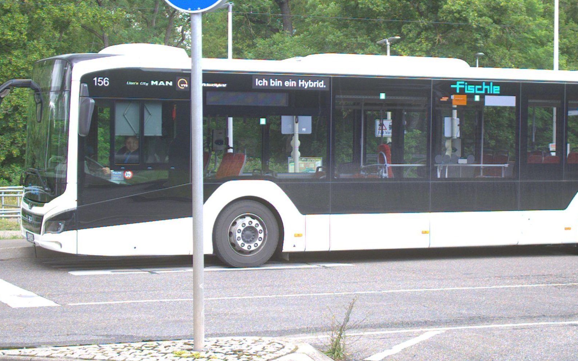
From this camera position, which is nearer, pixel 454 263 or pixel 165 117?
pixel 165 117

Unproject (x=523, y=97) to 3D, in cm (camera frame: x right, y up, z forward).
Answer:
(353, 125, 1870)

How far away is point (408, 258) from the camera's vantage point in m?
18.7

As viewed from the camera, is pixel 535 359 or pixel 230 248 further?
pixel 230 248

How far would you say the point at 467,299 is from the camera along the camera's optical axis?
1358 centimetres

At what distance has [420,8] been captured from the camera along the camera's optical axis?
4672cm

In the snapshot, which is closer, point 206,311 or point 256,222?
point 206,311

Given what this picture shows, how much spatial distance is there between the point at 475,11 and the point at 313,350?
119 feet

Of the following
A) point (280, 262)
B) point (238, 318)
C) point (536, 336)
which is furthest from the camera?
point (280, 262)

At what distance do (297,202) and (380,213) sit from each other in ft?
4.33

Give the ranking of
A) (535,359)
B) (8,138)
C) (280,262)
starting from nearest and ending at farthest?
(535,359), (280,262), (8,138)

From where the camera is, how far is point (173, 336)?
423 inches

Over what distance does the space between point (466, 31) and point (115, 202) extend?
1364 inches

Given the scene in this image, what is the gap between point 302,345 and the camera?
10.0 meters

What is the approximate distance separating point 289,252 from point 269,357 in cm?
887

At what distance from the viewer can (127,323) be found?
1139cm

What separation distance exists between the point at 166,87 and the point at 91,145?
1.26 meters

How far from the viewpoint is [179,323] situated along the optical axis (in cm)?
1145

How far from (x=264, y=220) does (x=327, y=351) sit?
25.0 feet

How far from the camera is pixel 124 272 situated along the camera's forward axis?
654 inches

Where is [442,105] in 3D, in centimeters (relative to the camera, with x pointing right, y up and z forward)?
(225, 109, 1821)

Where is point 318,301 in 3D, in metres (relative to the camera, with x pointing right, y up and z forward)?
(0.31, -1.29, 13.32)

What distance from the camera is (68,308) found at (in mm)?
12502
